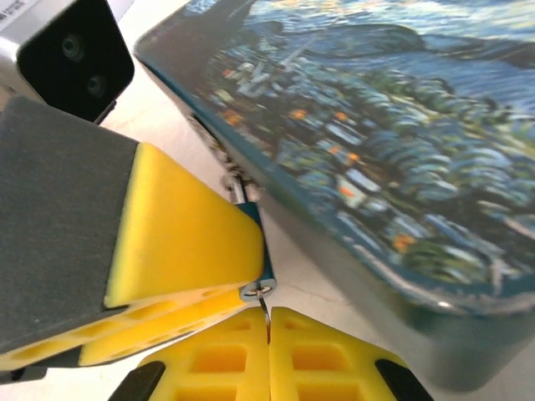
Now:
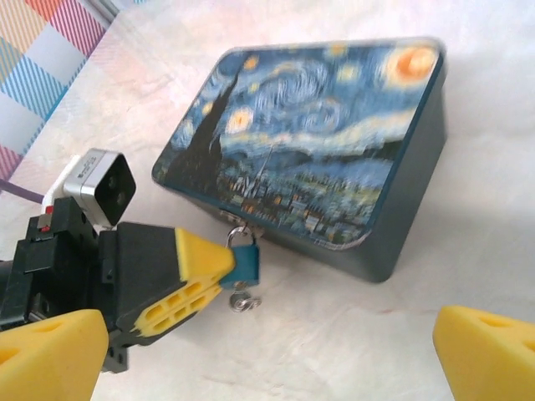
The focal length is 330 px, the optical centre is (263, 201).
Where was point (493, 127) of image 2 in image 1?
out of view
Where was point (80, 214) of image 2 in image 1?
moved
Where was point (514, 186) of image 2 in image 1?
out of view
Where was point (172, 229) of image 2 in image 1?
moved
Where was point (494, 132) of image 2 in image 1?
out of view
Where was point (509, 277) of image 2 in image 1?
out of view
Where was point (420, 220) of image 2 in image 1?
out of view
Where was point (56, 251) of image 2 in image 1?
moved
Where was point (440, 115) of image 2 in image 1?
out of view
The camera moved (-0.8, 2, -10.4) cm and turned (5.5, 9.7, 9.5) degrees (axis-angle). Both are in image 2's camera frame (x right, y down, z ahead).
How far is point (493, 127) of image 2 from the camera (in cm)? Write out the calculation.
Same point in image 1: out of view, so can't triangulate
Depth: about 21.7 cm
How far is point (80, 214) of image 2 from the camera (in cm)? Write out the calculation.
Same point in image 1: it moved, so can't triangulate
Depth: about 18.0 cm
